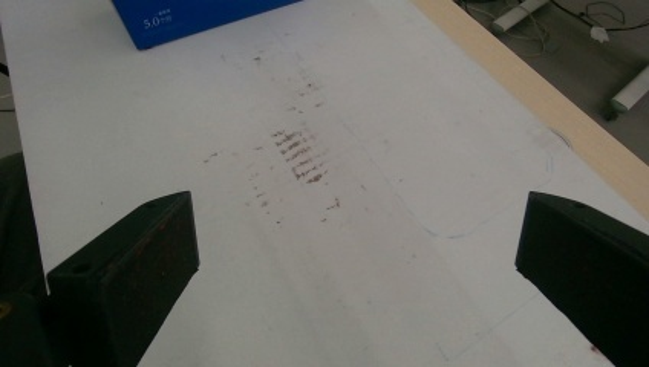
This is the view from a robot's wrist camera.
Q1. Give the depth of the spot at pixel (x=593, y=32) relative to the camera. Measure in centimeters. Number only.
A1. 164

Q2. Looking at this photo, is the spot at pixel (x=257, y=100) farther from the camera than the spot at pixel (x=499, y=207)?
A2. yep

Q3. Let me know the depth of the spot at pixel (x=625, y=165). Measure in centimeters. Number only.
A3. 37

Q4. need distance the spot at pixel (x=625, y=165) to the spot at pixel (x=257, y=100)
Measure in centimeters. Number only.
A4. 42

